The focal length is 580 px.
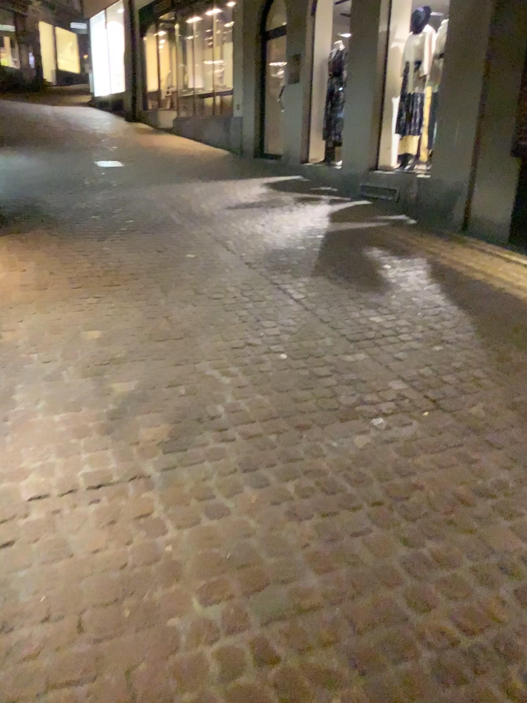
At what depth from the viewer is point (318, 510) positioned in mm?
1990

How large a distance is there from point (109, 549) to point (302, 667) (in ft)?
2.22

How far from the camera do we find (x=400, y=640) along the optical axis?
1.54 meters

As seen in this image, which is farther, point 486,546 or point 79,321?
point 79,321

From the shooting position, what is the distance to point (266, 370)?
9.66 ft

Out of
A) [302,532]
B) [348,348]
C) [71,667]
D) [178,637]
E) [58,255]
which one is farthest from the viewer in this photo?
[58,255]

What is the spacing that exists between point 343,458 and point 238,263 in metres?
2.61

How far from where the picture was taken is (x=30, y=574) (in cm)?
166

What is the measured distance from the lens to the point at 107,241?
497 cm

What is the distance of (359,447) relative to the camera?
2.38 m

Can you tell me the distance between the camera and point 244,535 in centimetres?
186

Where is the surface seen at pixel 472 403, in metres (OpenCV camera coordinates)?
(1.00, 0.29, 2.78)

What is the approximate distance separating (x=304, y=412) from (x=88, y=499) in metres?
1.03

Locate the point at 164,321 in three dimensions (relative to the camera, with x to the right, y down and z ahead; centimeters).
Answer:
(-58, -13, 345)

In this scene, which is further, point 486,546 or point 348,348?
point 348,348

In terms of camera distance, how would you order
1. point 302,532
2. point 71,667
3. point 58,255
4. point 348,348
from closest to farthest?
point 71,667 → point 302,532 → point 348,348 → point 58,255

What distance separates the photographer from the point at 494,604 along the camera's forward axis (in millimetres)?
1674

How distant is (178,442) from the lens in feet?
7.62

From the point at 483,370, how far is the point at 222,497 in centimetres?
175

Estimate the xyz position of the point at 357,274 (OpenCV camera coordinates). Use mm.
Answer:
(733, -537, 4512)

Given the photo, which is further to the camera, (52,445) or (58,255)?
(58,255)

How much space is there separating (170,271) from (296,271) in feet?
3.16

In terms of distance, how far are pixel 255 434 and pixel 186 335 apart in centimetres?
105
